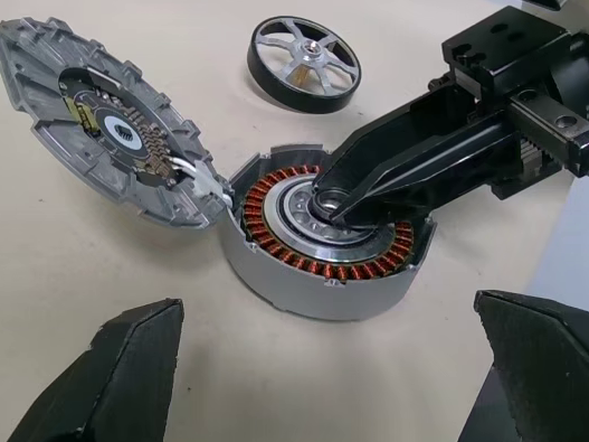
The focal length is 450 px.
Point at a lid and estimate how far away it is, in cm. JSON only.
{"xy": [116, 131], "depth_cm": 14.8}
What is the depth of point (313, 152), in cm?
20.8
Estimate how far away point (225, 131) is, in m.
0.241
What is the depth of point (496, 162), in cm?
16.3
